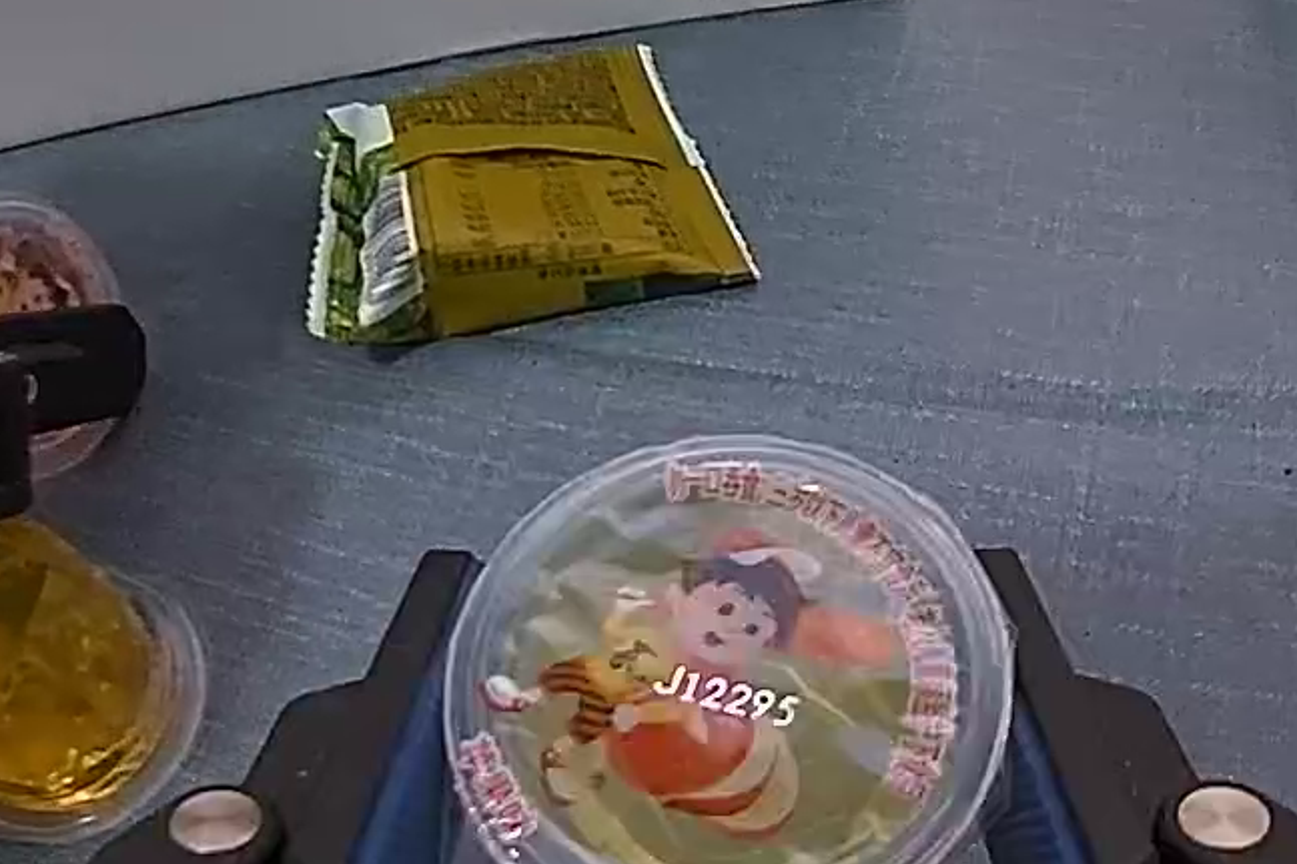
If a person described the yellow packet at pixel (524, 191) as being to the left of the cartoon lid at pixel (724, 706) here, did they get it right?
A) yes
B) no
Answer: A
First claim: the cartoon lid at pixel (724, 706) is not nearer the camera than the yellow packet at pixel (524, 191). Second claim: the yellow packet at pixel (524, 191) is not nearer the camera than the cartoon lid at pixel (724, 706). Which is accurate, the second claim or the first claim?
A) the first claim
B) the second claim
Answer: B
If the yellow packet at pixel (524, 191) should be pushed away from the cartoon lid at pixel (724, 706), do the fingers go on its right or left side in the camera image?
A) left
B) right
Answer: B
